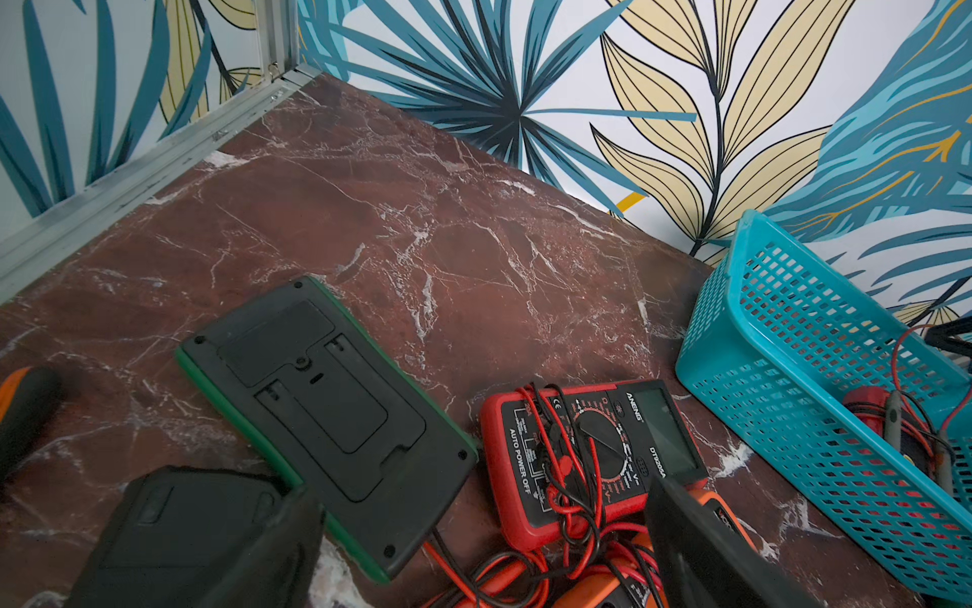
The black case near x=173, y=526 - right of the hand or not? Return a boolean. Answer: False
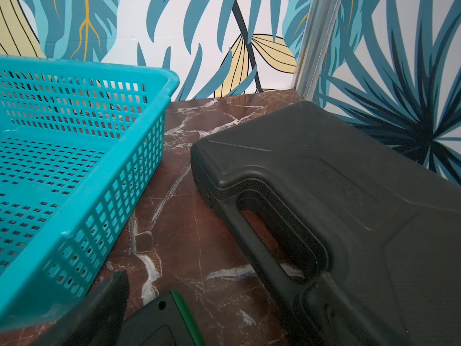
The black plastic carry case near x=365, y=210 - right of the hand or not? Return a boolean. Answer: True
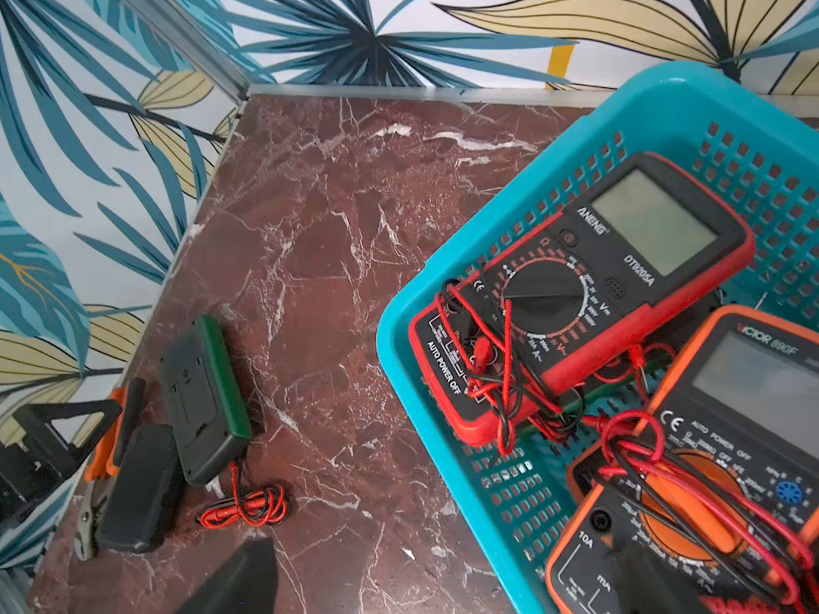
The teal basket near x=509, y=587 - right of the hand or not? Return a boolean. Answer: True
